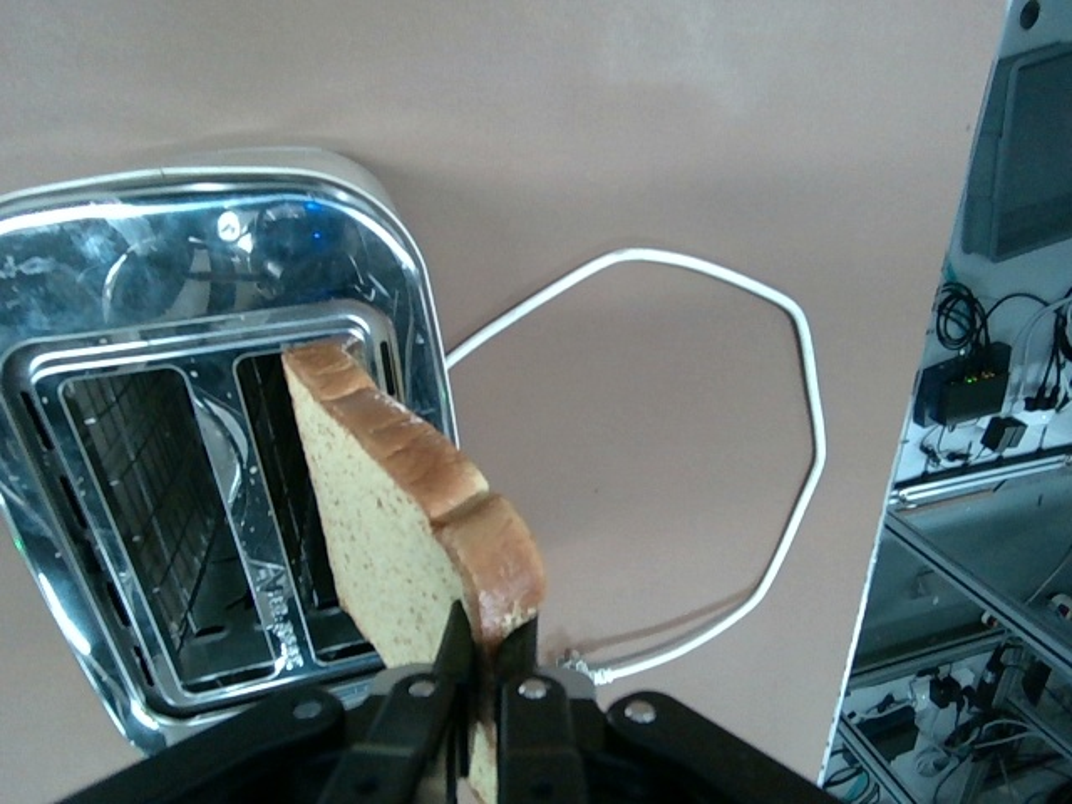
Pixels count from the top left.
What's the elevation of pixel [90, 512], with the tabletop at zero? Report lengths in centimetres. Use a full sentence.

Relative to the tabletop, the height of pixel [90, 512] is 18 cm.

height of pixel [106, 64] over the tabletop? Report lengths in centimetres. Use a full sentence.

Pixel [106, 64] is 0 cm above the tabletop.

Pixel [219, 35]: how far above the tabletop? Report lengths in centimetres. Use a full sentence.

Relative to the tabletop, the height of pixel [219, 35] is 0 cm.

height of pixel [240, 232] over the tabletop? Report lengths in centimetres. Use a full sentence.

Measured up from the tabletop, pixel [240, 232] is at 18 cm.

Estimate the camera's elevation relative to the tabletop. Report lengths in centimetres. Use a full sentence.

The camera is 40 cm above the tabletop.

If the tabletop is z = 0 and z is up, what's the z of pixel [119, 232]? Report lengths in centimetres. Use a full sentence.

Relative to the tabletop, the height of pixel [119, 232] is 18 cm.

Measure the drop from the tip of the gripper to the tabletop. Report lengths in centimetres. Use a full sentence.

The fingertips are 28 cm off the tabletop.

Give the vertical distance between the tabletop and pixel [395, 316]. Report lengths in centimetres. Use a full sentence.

Relative to the tabletop, the height of pixel [395, 316] is 18 cm.

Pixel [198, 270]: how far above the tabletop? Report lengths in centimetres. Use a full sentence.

Pixel [198, 270] is 18 cm above the tabletop.

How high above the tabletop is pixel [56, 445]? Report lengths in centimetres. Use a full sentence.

Relative to the tabletop, the height of pixel [56, 445] is 18 cm.

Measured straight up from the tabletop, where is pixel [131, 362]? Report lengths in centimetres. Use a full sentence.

Measured up from the tabletop, pixel [131, 362] is at 18 cm.

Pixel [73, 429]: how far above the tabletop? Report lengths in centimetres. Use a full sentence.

Measured up from the tabletop, pixel [73, 429] is at 18 cm.

